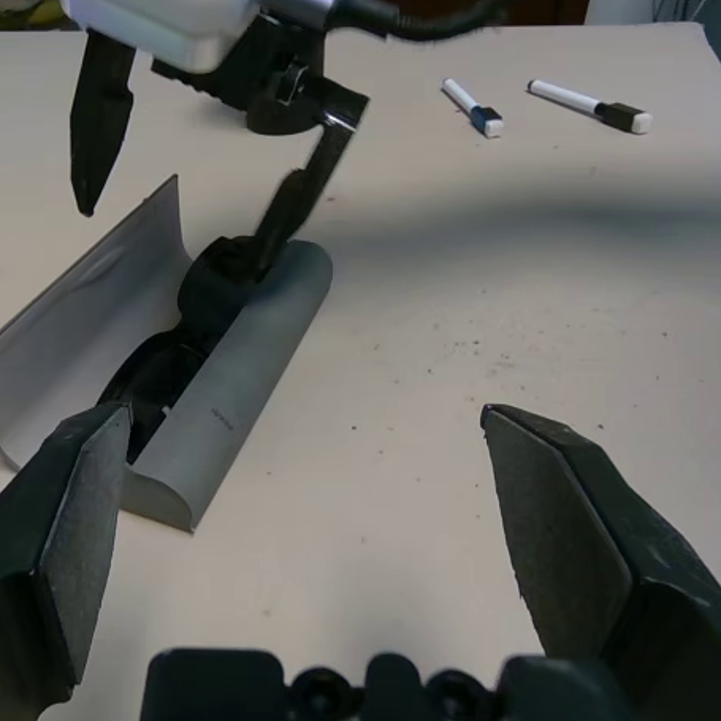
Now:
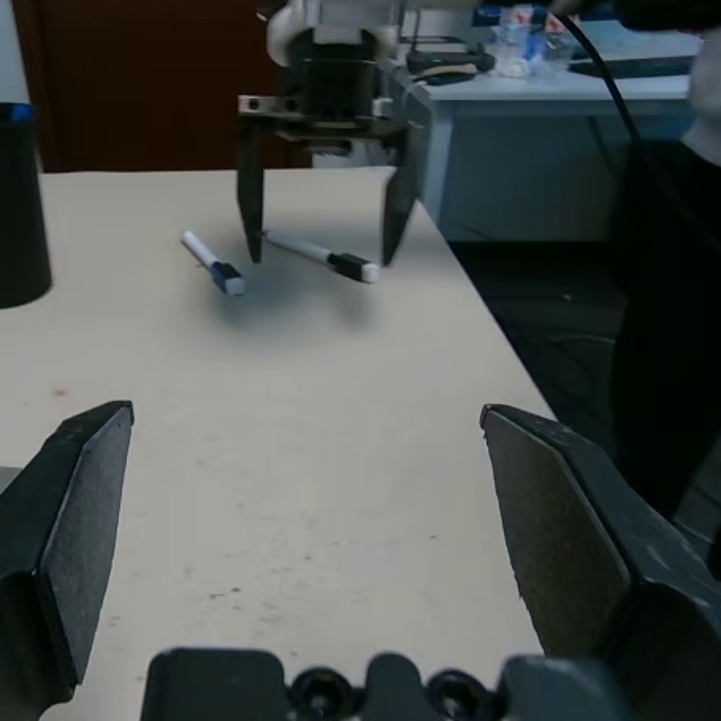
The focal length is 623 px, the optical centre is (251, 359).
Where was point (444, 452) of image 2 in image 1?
[693, 278]
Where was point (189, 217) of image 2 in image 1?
[450, 68]
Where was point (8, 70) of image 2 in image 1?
out of view
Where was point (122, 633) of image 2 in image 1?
[383, 357]
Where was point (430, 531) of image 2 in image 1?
[664, 332]
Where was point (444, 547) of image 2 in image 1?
[676, 345]
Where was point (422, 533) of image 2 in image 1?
[655, 332]
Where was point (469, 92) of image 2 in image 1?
out of view
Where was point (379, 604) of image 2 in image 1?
[604, 373]
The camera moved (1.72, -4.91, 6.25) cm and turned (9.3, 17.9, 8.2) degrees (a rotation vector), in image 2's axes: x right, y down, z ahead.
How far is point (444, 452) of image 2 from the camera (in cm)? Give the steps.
In image 1: (693, 278)
Lens distortion: small
Corrected for the turn = (693, 278) rotated by (-9.3, -17.9, -8.2) degrees = (437, 344)
Disparity in y = 344 - 452 = -108 px
Pixels from centre = 344 - 359 = -15 px
Depth = (focal length * move down - pixels from centre * move ahead) / disparity = (623 * (-4.91) - (-15) * 6.25) / (-108) = (-3058.93 - (-93.75)) / (-108) = -2965.18 / (-108) = 27.5 cm
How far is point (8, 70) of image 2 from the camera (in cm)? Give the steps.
In image 1: out of view, so can't triangulate
Depth ≈ 194.7 cm
